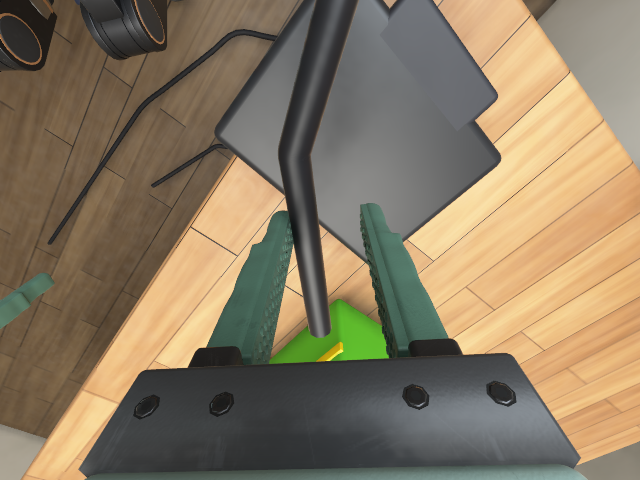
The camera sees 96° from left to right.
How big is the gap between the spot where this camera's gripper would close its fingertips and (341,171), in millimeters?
132

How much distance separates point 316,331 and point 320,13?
0.167m

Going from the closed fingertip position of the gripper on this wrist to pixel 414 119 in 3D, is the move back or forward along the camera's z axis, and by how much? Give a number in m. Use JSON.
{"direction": "forward", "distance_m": 0.094}

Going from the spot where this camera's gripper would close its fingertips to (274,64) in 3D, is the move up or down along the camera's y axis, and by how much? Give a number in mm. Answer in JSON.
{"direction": "up", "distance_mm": 136}

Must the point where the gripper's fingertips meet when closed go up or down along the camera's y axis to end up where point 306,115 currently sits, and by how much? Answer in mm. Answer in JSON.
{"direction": "up", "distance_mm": 42}

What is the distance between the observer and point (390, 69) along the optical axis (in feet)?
0.795

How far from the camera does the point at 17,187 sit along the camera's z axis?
1164mm

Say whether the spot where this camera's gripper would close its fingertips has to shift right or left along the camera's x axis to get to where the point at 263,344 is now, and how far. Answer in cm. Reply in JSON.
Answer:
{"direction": "left", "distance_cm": 2.2}

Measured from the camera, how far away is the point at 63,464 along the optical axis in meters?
0.771

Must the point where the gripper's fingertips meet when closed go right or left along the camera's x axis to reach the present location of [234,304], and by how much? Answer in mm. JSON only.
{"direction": "left", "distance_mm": 33}

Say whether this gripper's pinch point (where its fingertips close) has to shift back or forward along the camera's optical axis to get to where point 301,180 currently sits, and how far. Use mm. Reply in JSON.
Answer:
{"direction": "back", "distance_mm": 30}

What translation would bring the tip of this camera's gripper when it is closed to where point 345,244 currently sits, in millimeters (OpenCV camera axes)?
(25, 17, 161)

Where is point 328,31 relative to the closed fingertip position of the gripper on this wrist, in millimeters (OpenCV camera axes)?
(-1, -67, -59)

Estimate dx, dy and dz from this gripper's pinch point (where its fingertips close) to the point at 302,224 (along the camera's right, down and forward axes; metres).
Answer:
(-0.013, 0.004, -0.018)

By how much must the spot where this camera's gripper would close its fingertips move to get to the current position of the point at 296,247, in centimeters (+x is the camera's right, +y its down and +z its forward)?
(-1.7, 1.6, -0.8)

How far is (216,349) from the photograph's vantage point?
77 millimetres

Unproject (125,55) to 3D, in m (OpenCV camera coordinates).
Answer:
(-0.410, -0.389, 0.605)

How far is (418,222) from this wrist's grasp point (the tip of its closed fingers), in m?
0.178
